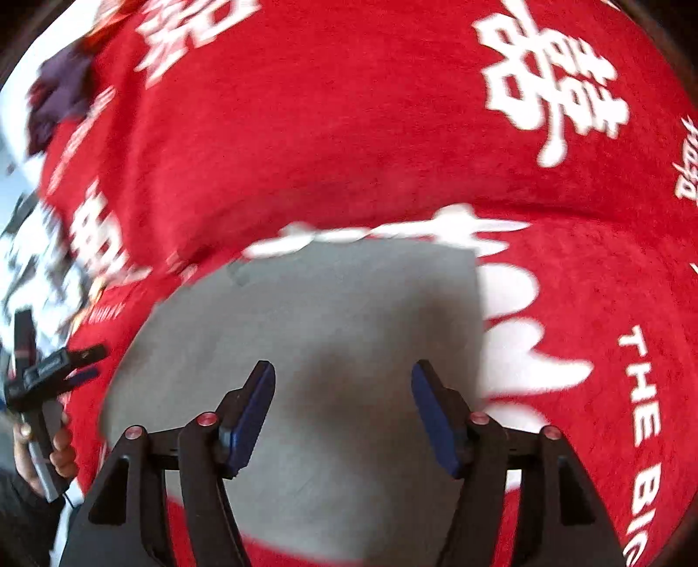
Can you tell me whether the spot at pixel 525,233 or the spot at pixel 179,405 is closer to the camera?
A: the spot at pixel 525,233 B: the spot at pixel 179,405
B
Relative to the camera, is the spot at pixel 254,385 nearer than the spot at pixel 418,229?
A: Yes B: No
A
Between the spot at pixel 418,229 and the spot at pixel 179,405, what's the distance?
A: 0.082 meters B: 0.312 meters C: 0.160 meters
B
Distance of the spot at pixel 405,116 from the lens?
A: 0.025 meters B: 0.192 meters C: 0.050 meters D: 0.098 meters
B
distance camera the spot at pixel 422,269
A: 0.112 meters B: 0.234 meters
B
